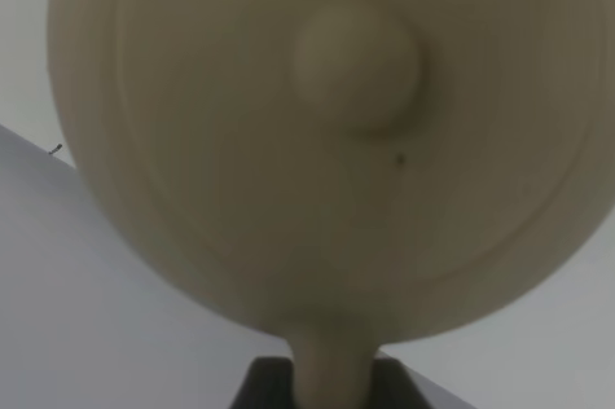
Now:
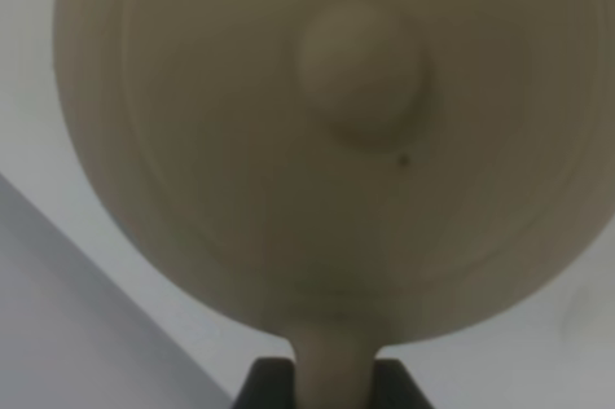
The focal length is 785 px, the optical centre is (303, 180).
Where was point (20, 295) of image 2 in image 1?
[142, 286]
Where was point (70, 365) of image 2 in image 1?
[204, 340]
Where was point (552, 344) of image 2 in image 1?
out of view
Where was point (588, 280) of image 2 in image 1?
out of view
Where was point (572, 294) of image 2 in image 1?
out of view
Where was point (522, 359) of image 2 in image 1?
out of view
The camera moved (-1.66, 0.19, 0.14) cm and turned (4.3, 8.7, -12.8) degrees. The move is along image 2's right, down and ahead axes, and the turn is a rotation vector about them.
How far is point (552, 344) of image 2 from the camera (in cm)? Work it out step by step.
In image 1: out of view, so can't triangulate
Depth by eye: about 29.2 cm
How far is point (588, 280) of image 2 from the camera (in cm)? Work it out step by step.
In image 1: out of view, so can't triangulate
Depth by eye: about 27.1 cm
